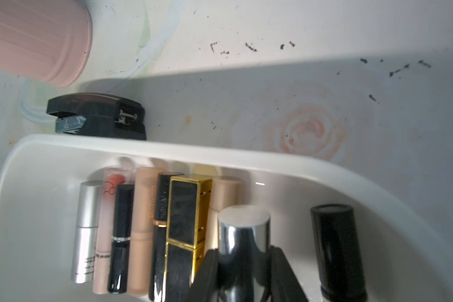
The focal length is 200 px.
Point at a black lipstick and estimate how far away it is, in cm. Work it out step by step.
Position in the image: (334, 250)
Edge pixels: (317, 263), (361, 257)
Apparent size = √((361 − 317)² + (263 − 257)²) = 44 px
Actual size ≈ 1.9 cm
Depth = focal length × actual size / apparent size = 200 × 1.9 / 44 = 8.6 cm
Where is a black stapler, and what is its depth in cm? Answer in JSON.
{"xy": [95, 115], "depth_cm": 16.3}
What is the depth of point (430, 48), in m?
0.101
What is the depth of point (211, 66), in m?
0.152
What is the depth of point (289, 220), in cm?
12.1
